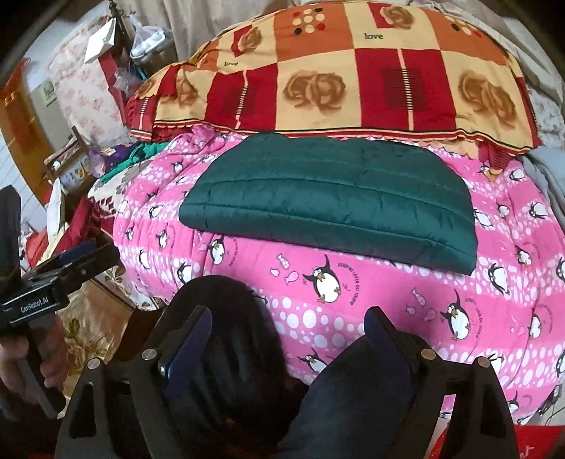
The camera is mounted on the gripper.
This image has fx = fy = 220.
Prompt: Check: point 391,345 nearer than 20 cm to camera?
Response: Yes.

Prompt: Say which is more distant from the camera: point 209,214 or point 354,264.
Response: point 209,214

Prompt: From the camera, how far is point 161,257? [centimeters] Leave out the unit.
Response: 39.7

